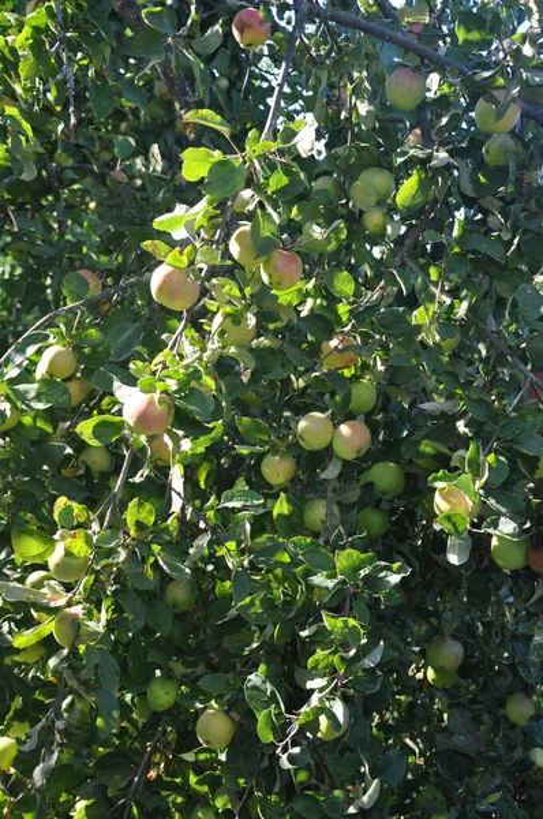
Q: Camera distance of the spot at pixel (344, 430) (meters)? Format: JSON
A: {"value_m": 2.3}
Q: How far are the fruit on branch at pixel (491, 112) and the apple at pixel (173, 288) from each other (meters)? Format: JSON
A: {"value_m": 0.6}
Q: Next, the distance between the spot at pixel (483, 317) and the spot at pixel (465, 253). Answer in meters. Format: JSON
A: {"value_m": 0.1}
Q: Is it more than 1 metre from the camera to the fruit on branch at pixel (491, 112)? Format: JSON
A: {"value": true}
